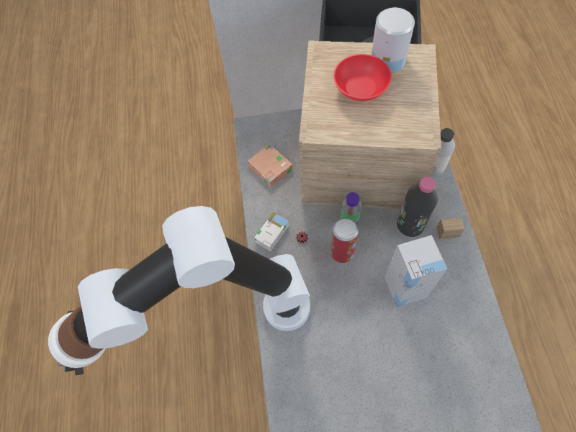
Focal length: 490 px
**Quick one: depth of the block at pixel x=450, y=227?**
1.10m.

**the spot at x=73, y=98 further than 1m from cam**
Yep.

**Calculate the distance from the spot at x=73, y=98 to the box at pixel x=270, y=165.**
1.42m.

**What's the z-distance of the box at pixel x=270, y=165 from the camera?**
1.22m.

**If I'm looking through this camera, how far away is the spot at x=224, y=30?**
1.30m.

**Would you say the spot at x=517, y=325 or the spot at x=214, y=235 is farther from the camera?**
The spot at x=517, y=325.

